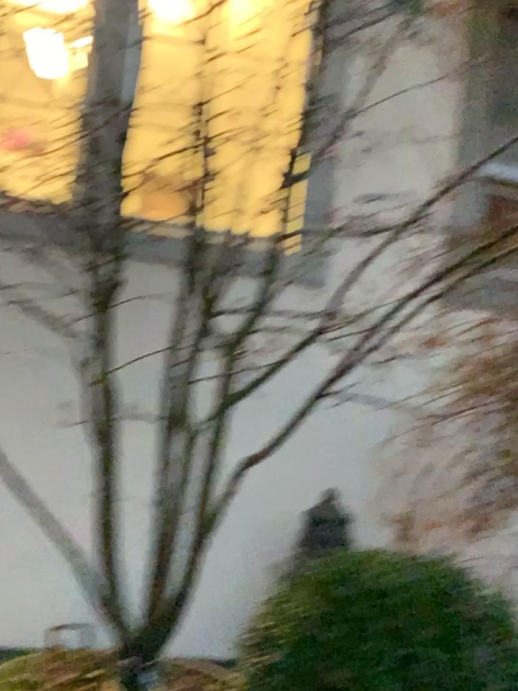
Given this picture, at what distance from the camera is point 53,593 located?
12.6 ft

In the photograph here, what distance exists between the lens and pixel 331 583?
68.3 inches

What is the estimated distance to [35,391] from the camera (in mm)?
3878

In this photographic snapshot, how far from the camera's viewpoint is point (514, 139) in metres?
4.02

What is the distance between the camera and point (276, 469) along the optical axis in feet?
12.6

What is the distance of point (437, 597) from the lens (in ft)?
5.69

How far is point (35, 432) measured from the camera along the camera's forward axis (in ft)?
12.7
